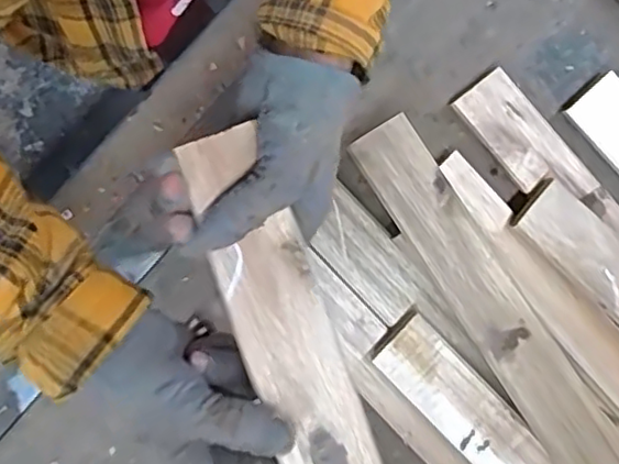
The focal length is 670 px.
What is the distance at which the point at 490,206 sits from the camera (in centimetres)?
52.0

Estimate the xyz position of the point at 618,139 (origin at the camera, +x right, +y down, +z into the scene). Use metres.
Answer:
(0.249, -0.076, 0.519)

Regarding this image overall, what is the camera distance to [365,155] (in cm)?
49.3

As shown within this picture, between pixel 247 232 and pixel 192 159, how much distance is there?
5.1cm

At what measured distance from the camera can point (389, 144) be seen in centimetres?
49.0

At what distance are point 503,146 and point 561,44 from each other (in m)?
0.101

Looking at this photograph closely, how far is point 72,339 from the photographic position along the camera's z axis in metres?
0.356

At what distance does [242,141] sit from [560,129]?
0.299 metres

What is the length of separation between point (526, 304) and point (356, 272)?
0.424 feet

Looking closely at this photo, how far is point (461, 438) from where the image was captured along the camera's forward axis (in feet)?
1.728

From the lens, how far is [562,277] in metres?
0.523

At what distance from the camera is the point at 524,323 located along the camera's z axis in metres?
0.499

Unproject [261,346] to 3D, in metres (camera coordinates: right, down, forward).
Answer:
(-0.025, 0.058, 0.371)

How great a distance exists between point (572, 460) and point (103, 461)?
1.169 ft

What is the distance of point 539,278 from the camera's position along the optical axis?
1.705 ft

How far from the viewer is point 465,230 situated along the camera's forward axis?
0.492 m

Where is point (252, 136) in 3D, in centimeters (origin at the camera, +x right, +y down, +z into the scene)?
(-3.0, -5.3, 35.4)

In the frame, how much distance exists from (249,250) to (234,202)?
31 mm
